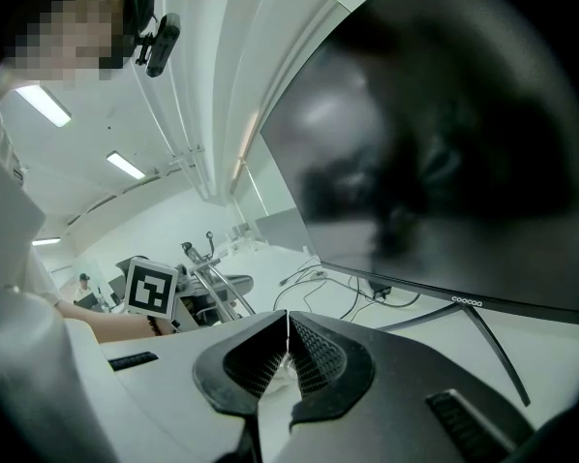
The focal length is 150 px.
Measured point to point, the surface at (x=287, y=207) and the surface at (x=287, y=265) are 0.73 m apart.
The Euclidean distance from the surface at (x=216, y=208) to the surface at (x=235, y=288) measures 3.83 m.
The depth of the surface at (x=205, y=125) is 1.25 m.
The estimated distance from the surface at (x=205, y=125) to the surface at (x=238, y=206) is 2.19 m.
